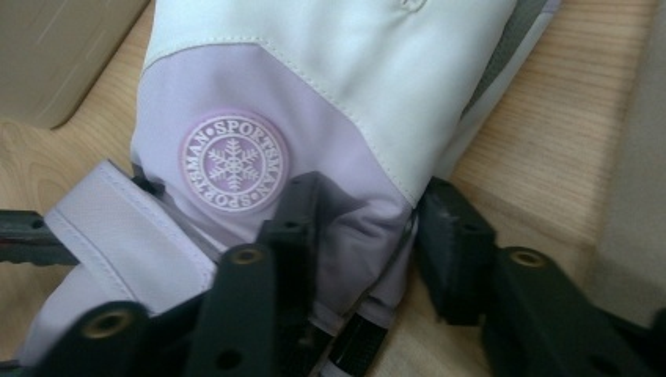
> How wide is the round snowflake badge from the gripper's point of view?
2.9 centimetres
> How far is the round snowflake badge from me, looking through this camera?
9.3 centimetres
